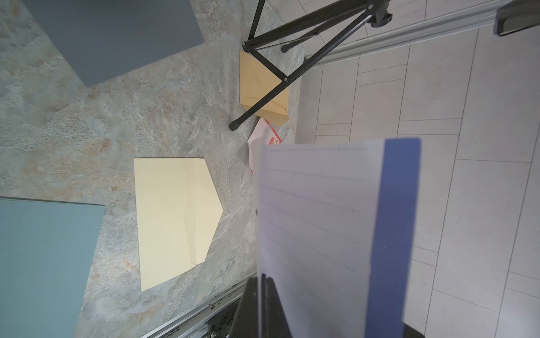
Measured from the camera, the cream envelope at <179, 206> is 36.5 centimetres away.
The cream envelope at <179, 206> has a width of 16.7 centimetres.
